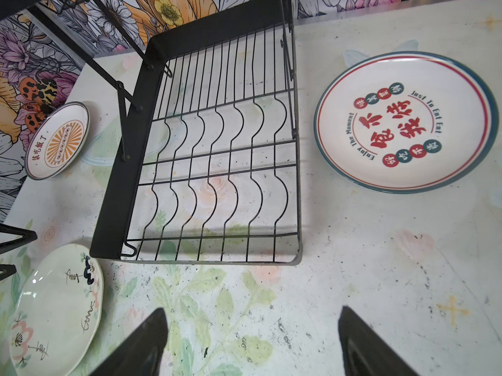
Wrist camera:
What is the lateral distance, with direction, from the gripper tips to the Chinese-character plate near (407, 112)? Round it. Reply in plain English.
I'd say 8 in right.
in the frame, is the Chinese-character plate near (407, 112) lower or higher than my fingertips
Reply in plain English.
The Chinese-character plate near (407, 112) is higher in the frame.
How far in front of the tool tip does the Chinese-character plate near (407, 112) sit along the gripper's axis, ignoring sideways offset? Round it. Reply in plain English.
Still 9 in.
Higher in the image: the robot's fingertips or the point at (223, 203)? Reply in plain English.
The point at (223, 203) is higher in the image.
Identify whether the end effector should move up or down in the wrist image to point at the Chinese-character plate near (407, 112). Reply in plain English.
Move the hand up.
